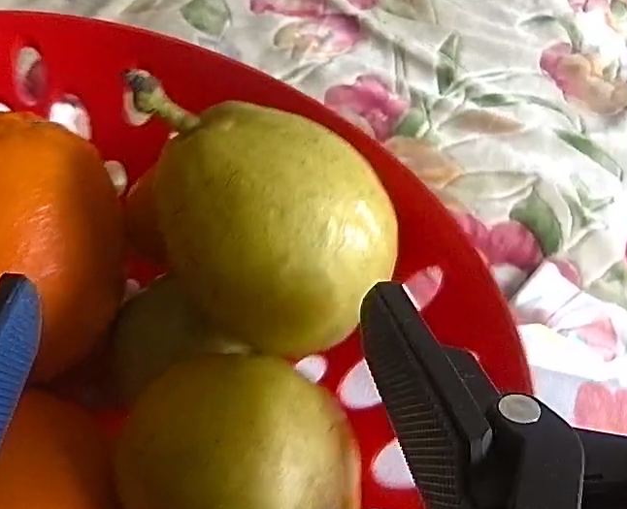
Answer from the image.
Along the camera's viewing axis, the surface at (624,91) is 75.5 cm out.
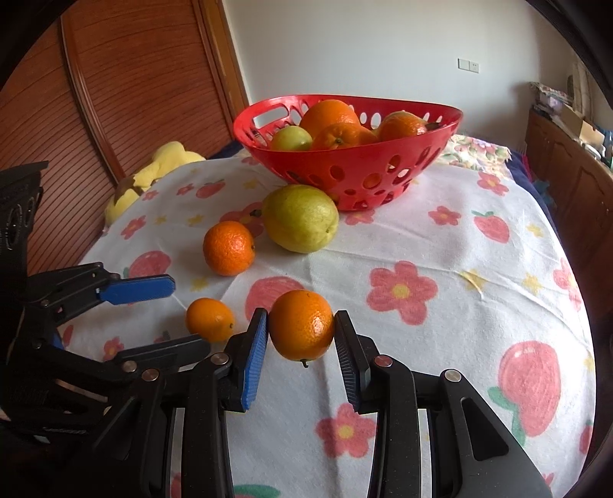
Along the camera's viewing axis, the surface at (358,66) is 136.2 cm out.
